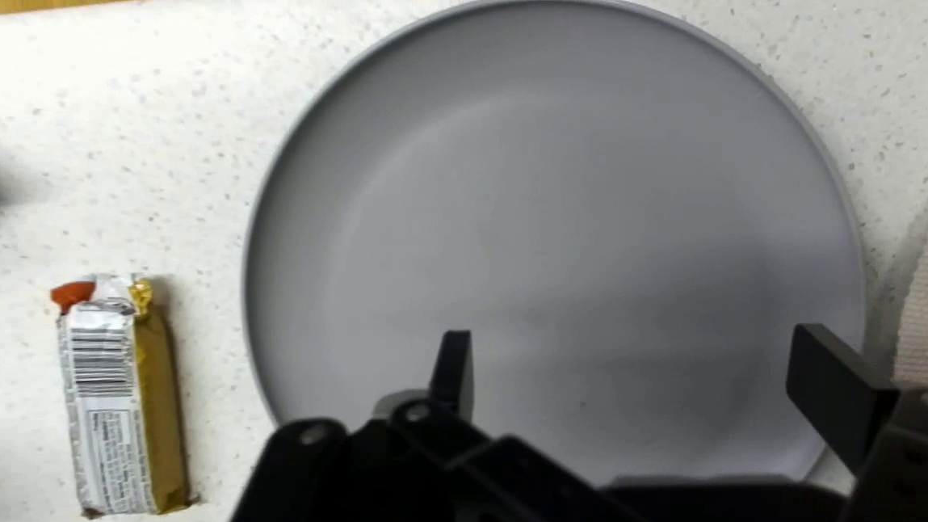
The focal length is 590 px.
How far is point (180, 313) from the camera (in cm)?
28.0
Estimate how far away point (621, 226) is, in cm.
25.6
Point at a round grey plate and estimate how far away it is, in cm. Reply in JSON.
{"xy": [564, 162], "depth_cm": 25.2}
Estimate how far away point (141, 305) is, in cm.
27.2
